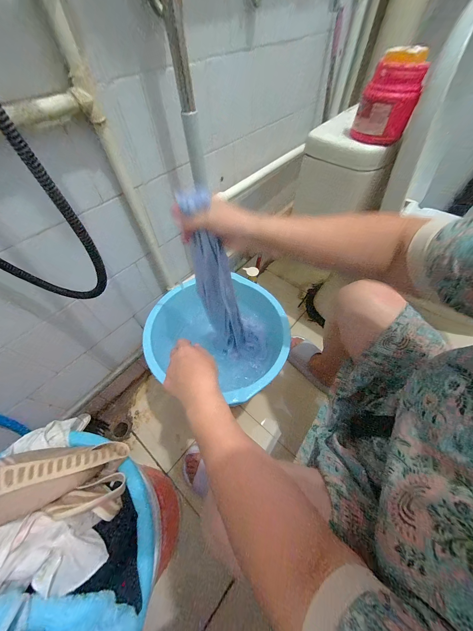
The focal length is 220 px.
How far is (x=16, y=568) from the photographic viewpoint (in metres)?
0.23

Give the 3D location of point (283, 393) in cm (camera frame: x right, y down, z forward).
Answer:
(17.6, 29.2, 83.0)

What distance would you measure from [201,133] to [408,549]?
2.517 ft

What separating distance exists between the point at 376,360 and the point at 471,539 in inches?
11.93

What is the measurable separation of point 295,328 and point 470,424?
0.75 m

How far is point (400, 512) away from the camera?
0.22 m

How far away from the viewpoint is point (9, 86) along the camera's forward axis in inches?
11.22

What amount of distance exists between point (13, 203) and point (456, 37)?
0.81 meters

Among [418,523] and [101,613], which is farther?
[101,613]

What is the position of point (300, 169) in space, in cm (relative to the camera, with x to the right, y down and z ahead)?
(15.9, -36.0, 54.7)

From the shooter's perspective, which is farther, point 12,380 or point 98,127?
point 12,380

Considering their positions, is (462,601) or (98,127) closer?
(462,601)

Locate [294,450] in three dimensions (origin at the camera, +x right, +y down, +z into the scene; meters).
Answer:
(0.191, 0.442, 0.725)

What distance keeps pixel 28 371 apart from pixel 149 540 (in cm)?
43.5

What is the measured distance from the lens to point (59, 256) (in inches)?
15.71

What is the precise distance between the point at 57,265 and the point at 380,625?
0.59 meters

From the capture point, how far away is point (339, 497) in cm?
30.0

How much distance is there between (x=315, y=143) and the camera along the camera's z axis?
50.7cm

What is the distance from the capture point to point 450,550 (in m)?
0.18

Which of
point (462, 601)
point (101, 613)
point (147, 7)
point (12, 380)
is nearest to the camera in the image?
point (462, 601)

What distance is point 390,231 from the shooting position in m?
0.29

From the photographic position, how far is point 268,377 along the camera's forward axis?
48.4cm

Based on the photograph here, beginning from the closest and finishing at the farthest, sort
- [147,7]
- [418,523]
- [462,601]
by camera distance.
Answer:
[462,601] → [418,523] → [147,7]
